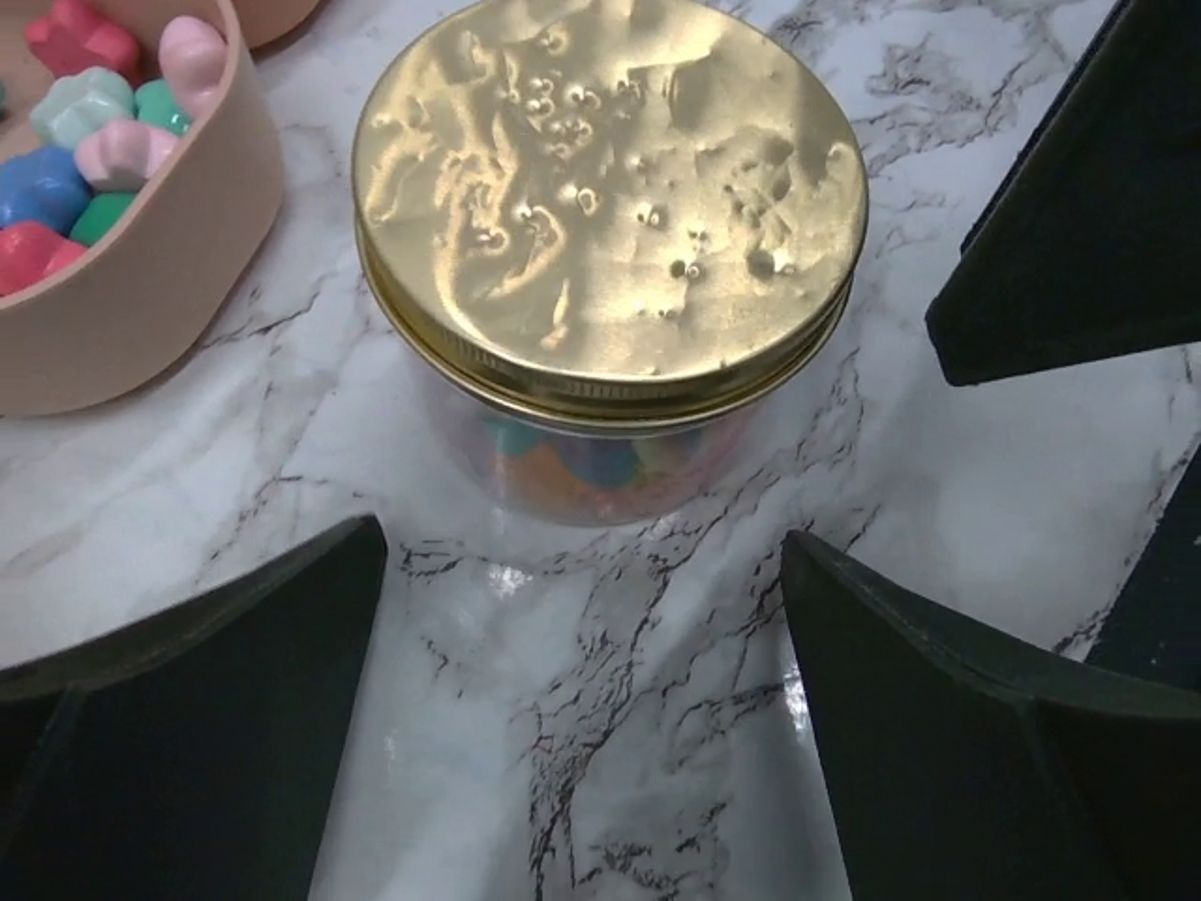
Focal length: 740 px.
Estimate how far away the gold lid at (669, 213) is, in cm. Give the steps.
Real size ≈ 7.8 cm
Endpoints: (357, 213), (864, 213)
Size in pixels = 864 - 357 = 507 px
Distance = focal length * real size / size in pixels = 740 * 7.8 / 507 = 11.4 cm
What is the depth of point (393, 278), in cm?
10.5
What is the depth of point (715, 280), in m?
0.108
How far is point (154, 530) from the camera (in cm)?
15.2
